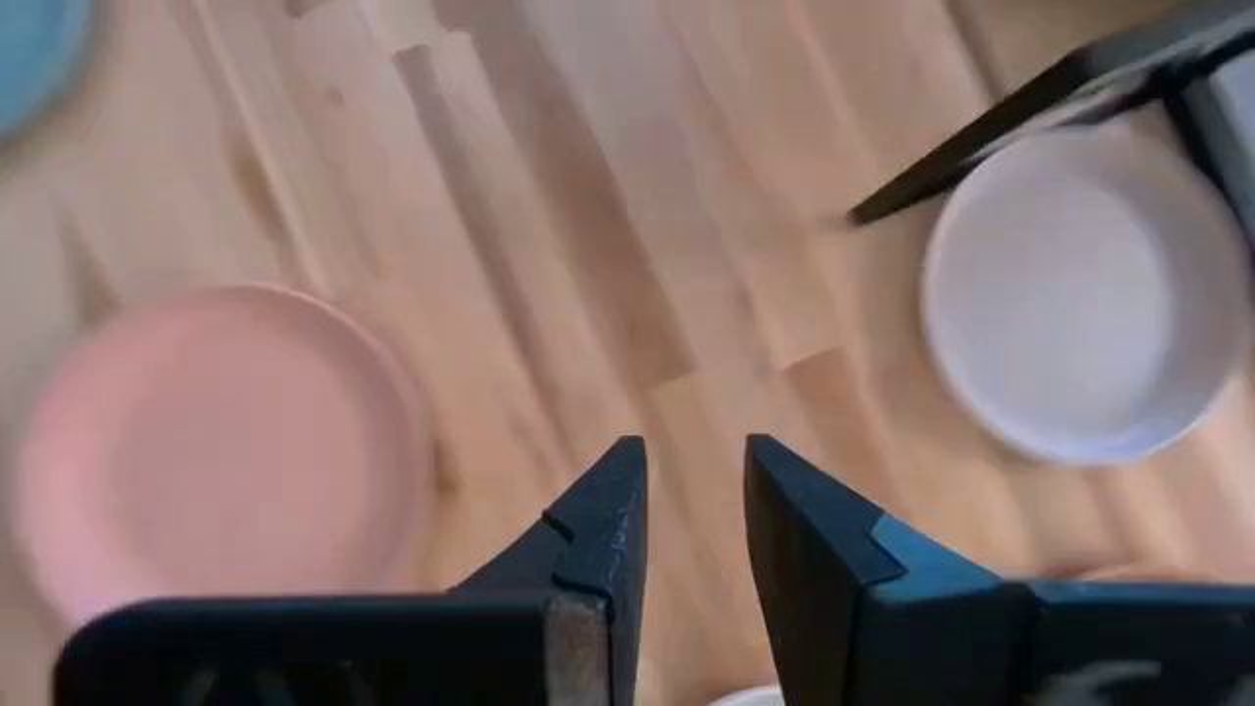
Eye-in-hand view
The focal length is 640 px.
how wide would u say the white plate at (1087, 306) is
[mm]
186
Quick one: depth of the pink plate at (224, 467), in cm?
33.8
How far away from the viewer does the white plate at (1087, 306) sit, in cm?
37.0
